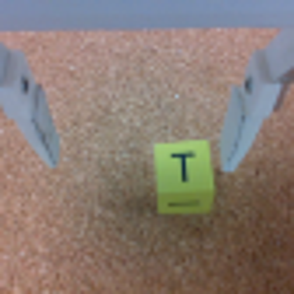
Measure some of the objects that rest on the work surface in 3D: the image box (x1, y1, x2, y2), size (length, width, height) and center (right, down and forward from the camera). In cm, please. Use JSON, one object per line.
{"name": "yellow cube", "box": [154, 140, 214, 214], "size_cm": [3.6, 3.5, 3.5], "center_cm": [2.2, 2.2, 23.6]}

